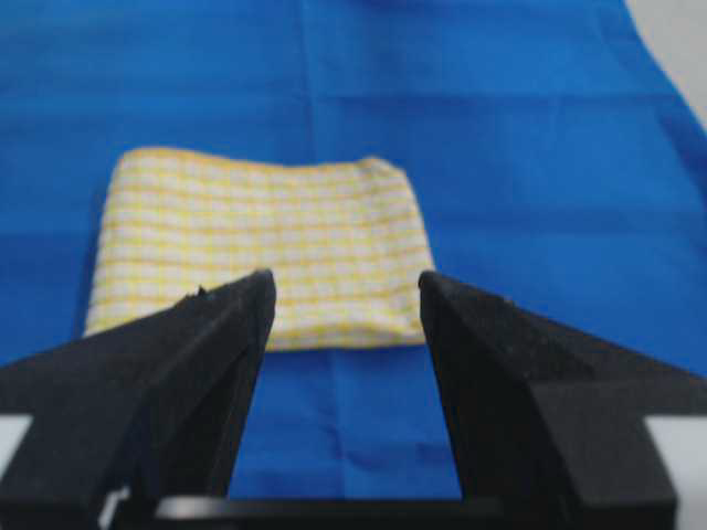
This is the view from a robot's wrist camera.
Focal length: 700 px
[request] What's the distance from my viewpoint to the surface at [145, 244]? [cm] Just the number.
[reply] 40
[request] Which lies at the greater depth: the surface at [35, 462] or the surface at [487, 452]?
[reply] surface at [487, 452]
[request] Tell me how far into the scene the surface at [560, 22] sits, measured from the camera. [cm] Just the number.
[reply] 61
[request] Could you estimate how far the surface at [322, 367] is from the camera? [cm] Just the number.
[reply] 36
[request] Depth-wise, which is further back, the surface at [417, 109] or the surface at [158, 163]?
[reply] surface at [417, 109]
